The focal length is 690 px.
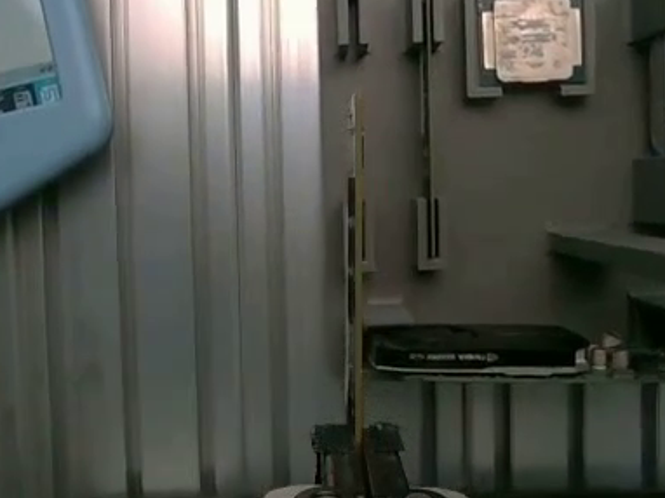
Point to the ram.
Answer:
[356, 241]

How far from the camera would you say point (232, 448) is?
37.0 centimetres

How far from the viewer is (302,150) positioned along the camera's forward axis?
357 mm

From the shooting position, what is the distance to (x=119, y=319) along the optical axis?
0.362m

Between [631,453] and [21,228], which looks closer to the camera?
[21,228]

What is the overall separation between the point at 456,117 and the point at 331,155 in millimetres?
67

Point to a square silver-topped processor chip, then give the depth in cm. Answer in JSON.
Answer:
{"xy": [533, 37], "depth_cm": 33.8}

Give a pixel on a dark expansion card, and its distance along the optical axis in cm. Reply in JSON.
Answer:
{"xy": [486, 349], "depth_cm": 29.1}

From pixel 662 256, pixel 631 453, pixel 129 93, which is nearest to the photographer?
pixel 662 256

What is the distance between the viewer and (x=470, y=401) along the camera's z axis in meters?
0.375

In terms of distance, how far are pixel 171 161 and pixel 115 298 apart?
0.079 m

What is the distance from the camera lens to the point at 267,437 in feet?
1.213

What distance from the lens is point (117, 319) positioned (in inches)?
14.24

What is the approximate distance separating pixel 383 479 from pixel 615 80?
0.298 meters

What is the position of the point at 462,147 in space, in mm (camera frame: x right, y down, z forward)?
(67, -53, 354)

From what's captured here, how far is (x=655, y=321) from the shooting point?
34.7 cm

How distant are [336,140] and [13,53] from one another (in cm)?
16.4

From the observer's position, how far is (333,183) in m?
0.357

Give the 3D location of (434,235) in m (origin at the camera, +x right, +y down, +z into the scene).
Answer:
(0.049, -0.007, 0.335)

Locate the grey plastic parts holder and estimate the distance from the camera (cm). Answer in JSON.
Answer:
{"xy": [521, 208], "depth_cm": 35.8}

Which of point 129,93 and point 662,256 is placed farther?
point 129,93
